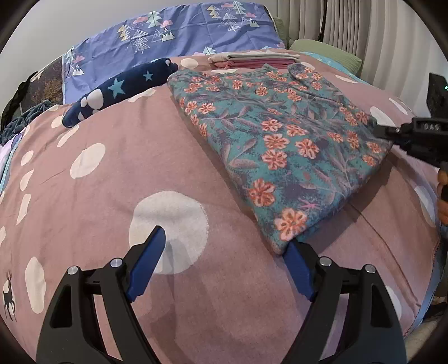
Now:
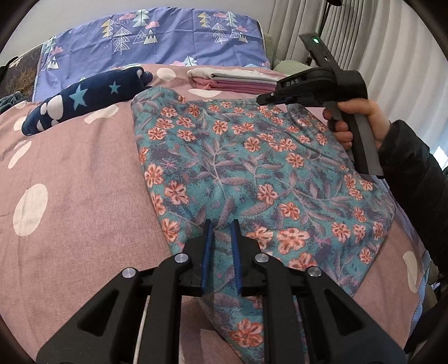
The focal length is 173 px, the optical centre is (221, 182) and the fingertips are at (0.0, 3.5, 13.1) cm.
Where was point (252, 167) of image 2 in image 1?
[260, 105]
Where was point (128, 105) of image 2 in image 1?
[164, 86]
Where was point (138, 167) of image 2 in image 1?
[179, 118]
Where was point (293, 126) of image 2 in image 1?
[294, 81]
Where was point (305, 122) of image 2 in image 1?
[302, 76]
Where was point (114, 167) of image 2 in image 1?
[160, 121]
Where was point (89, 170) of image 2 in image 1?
[140, 125]
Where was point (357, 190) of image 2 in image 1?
[353, 118]
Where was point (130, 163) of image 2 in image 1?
[172, 117]
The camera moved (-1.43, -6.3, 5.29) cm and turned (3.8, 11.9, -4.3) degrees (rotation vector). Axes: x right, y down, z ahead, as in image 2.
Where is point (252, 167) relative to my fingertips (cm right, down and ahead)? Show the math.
In image 1: (260, 105)
Lens distortion: too large to triangulate
Depth by eye ~ 15.2 cm
Right of the camera = (x - centre x) * depth / focal length = (252 - 221) * 15.2 / 173 = 2.7 cm
Down from the camera = (y - centre y) * depth / focal length = (167 - 182) * 15.2 / 173 = -1.3 cm
Offset = (right, down, depth) - fingertips = (2.7, -1.3, 15.2) - (0.0, 3.5, 13.1) = (2.7, -4.8, 2.1) cm
Would closing now pinch that exact spot? no
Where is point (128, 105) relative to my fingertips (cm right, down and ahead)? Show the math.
In image 1: (164, 86)
Lens distortion: too large to triangulate
Depth by eye ~ 24.3 cm
Right of the camera ~ -15.9 cm
Down from the camera ~ -13.1 cm
Offset = (right, down, depth) - fingertips = (-15.9, -13.1, 24.3) - (0.0, 3.5, 13.1) = (-15.9, -16.6, 11.2) cm
Would closing now pinch that exact spot? no
